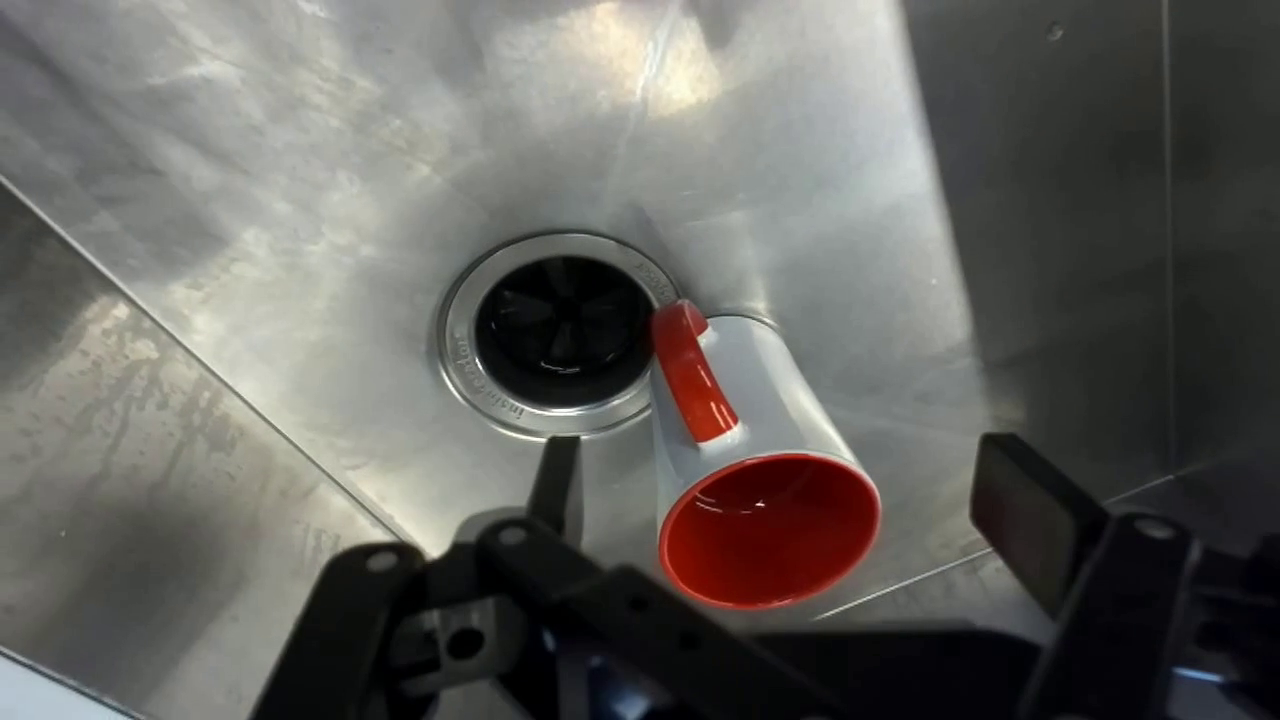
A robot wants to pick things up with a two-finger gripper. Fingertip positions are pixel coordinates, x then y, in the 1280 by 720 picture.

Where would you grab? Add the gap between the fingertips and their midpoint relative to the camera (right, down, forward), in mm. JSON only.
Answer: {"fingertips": [[643, 458], [865, 440]], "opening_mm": 90, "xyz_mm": [44, 33, 289]}

